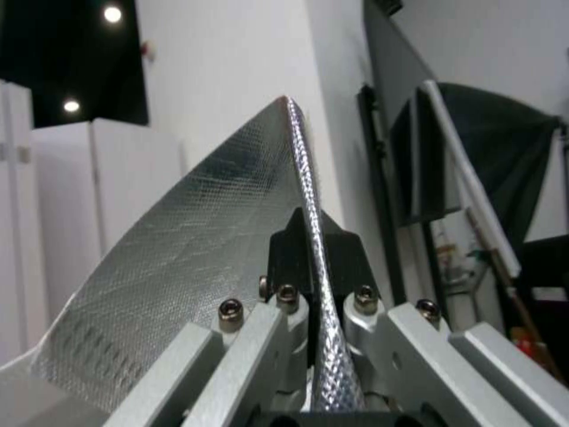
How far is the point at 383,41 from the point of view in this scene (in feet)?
3.026

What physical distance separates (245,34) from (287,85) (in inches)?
12.97

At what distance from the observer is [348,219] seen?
0.985 meters

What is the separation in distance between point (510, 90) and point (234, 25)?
2227 millimetres

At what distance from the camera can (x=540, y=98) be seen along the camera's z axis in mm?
2148

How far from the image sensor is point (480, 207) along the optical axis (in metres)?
1.110

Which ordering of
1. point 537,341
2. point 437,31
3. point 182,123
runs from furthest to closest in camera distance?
point 437,31 > point 537,341 > point 182,123

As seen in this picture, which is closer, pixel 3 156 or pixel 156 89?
pixel 3 156

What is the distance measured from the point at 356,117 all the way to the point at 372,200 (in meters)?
0.259

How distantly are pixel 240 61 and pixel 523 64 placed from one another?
2257 millimetres

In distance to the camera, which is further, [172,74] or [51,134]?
[172,74]

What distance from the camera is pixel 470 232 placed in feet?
7.932

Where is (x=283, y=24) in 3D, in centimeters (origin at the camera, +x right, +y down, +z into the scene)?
(-1.4, -56.0, 111.7)

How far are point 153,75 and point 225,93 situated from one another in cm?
79.8

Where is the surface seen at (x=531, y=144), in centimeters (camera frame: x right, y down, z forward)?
(96.5, -21.1, 112.7)

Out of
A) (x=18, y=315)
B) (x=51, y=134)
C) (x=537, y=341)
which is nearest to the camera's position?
(x=18, y=315)

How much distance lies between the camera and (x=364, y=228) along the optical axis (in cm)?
104.2

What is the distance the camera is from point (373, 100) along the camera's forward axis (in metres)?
1.024

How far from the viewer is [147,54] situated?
1.901m

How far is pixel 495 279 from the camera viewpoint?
2.375m

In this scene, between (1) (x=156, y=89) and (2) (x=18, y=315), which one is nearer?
(2) (x=18, y=315)

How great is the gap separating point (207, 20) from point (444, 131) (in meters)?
1.190

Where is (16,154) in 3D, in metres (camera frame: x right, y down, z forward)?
(-0.971, -0.166, 1.025)
